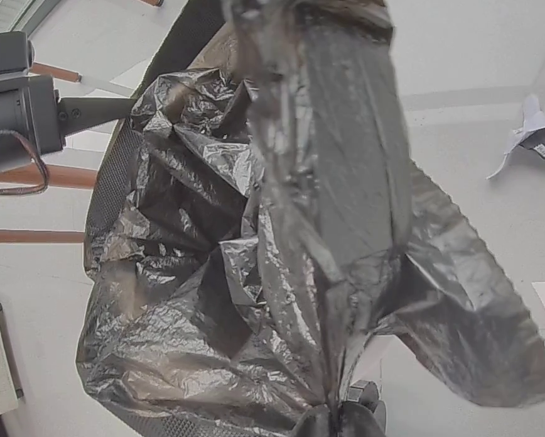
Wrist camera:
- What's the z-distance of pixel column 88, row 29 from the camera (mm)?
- 814 millimetres
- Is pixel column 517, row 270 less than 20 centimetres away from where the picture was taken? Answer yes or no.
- No
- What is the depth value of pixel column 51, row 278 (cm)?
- 94.9 centimetres
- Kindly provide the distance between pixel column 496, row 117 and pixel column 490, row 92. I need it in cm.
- 3.1 centimetres
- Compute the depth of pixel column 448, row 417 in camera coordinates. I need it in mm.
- 318 millimetres
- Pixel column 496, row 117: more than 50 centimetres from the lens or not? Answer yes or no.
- No
